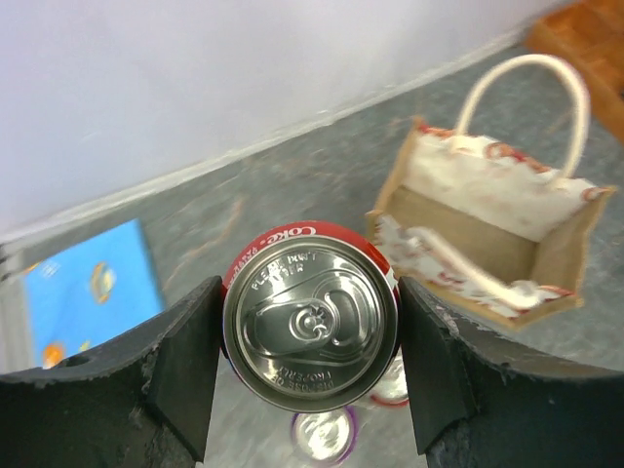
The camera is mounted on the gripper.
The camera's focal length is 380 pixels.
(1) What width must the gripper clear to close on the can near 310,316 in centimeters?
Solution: ~5.4 centimetres
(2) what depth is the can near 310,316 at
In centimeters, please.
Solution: ~11.6 centimetres
